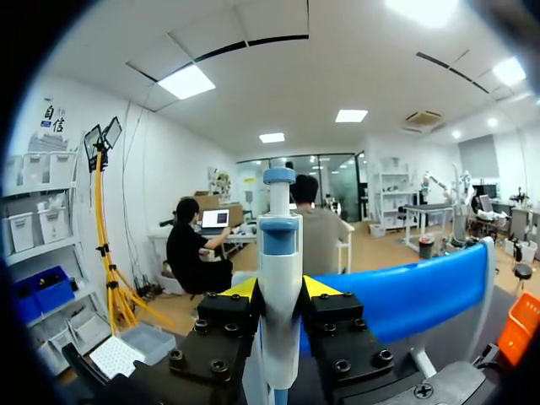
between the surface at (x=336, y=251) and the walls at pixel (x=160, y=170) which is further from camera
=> the walls at pixel (x=160, y=170)
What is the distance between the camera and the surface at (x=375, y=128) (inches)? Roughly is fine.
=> 143 inches
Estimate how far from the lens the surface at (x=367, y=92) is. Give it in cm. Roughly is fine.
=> 211 centimeters
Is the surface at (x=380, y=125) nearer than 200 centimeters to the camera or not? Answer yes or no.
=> no
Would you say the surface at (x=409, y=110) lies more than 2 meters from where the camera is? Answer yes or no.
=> yes
